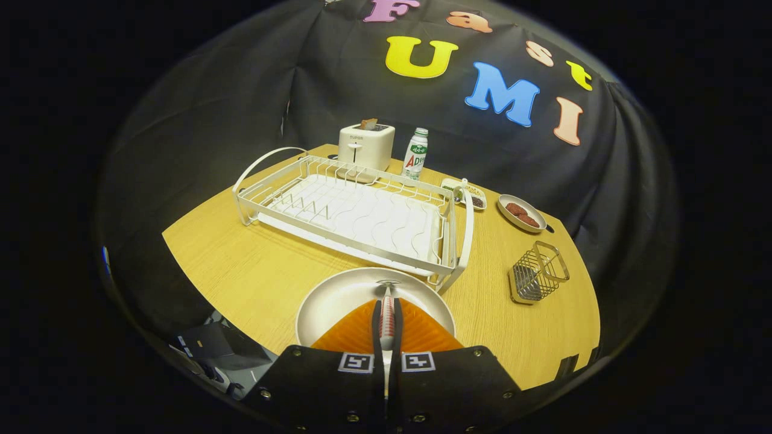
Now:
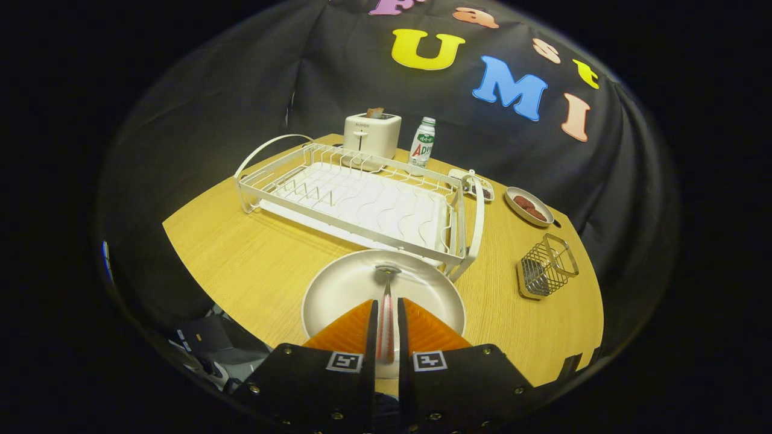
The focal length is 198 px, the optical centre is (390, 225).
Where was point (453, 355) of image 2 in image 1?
[442, 356]
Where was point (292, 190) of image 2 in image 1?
[289, 203]
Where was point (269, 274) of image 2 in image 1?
[270, 285]
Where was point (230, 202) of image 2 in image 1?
[228, 213]
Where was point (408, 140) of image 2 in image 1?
[401, 150]
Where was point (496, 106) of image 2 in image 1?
[489, 113]
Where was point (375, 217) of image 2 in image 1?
[370, 229]
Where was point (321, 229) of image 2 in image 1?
[318, 242]
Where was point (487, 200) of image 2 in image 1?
[480, 209]
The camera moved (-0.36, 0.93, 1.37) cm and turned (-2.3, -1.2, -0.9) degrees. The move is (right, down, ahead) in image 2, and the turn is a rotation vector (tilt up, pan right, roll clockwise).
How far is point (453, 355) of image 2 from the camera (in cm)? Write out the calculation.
Match in image 1: (442, 356)
Lens distortion: too large to triangulate
Depth by eye ≈ 6.6 cm
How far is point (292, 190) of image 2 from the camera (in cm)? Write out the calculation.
Match in image 1: (289, 203)
Lens distortion: too large to triangulate
Depth by eye ≈ 38.3 cm
